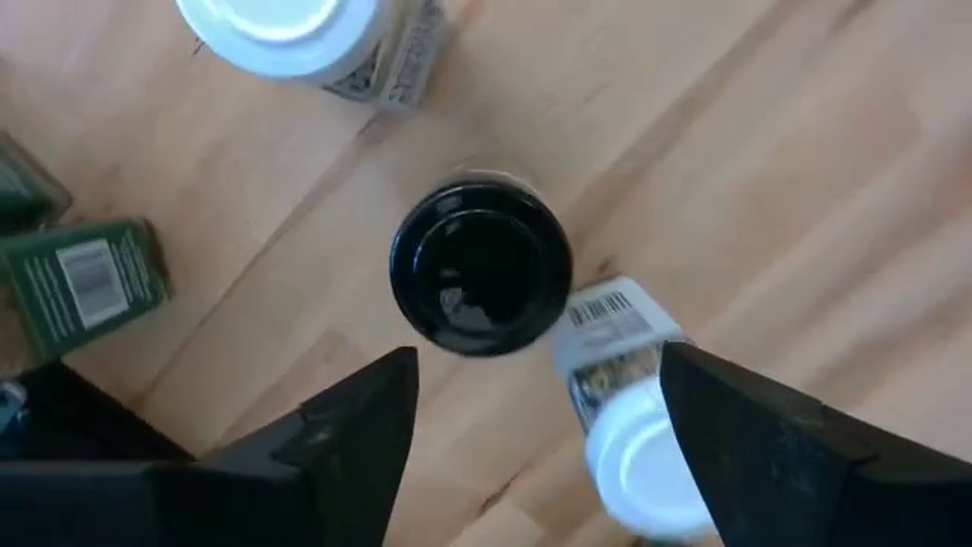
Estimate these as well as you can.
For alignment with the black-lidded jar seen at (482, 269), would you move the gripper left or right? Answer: Left.
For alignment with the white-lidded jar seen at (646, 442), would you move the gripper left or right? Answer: Right.
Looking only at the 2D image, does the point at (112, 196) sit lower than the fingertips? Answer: No.
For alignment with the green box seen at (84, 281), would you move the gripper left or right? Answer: Left.
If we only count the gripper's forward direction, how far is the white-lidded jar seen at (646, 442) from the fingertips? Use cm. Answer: 0.8 centimeters.
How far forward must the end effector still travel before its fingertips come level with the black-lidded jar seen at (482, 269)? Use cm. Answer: 1.3 centimeters.
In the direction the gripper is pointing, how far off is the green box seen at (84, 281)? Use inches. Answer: 3.0 inches.
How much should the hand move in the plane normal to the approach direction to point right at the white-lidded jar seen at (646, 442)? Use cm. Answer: Right by 3.0 centimeters / down by 2.8 centimeters.
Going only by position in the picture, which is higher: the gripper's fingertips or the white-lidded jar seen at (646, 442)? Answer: The gripper's fingertips.
